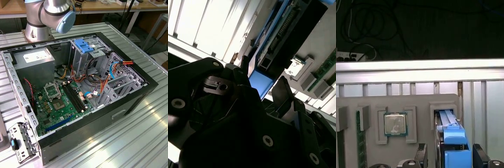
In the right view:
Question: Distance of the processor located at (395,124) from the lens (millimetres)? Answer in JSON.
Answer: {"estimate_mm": 265}

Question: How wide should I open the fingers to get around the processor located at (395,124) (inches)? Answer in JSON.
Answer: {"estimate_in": 1.4}

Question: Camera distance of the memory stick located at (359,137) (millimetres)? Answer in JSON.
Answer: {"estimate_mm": 254}

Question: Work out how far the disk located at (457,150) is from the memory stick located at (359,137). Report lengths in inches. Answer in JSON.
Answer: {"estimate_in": 7.3}

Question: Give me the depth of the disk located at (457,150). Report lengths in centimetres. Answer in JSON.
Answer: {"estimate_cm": 13.1}

